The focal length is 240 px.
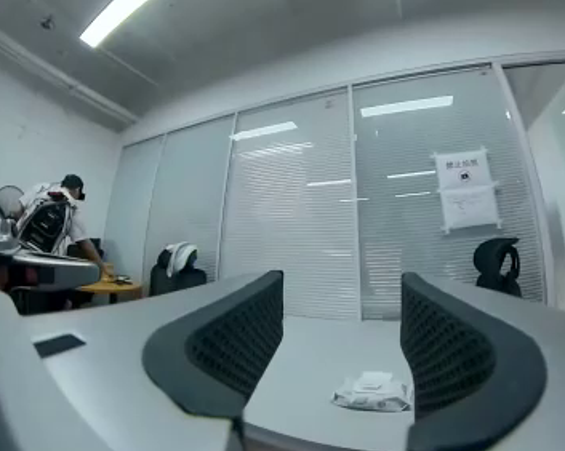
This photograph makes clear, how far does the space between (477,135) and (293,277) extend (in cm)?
148.3

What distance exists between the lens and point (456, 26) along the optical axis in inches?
43.20

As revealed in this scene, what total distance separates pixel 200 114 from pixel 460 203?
2.442m

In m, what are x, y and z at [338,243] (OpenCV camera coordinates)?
(0.339, 0.121, 1.501)

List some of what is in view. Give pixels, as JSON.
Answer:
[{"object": "pack", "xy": [373, 392]}]

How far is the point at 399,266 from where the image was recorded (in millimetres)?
1307

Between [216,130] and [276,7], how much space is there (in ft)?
4.839

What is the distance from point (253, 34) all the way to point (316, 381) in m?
2.934

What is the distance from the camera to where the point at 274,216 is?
175.7cm

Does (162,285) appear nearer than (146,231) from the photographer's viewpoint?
Yes

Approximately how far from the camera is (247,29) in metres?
2.230

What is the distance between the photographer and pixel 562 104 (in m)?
0.773

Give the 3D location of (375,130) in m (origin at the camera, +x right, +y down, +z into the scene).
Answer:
(0.600, -0.614, 1.424)

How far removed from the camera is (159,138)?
106.32 inches

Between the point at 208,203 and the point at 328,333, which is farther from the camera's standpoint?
the point at 208,203

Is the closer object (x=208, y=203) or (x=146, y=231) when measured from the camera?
(x=208, y=203)

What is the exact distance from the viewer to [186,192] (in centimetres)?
228.3

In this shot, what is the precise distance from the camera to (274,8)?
1.951 metres
